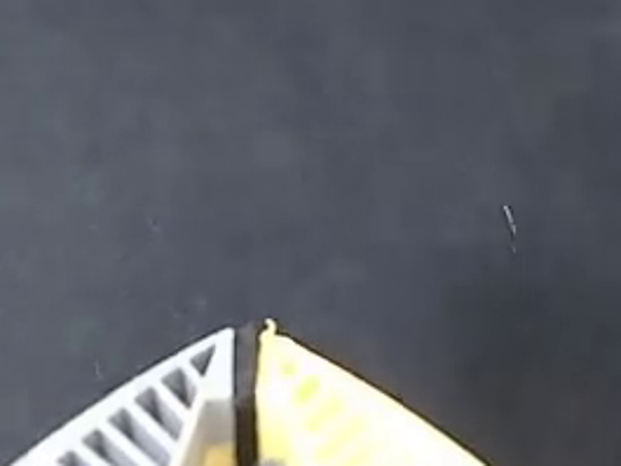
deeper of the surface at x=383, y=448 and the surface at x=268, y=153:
surface at x=268, y=153
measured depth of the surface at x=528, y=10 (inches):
8
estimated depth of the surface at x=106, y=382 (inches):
7
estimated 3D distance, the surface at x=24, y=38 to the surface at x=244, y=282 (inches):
3
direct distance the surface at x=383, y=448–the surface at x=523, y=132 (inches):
4
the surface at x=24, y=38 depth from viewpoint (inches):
8
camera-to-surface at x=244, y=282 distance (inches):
7
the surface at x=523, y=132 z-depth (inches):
7
